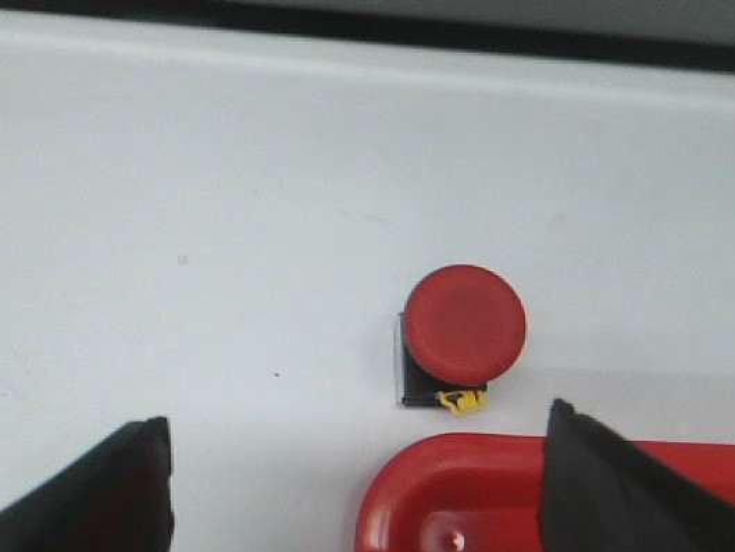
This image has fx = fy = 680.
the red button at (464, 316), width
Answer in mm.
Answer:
38mm
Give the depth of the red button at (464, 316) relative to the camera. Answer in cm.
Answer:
21.3cm
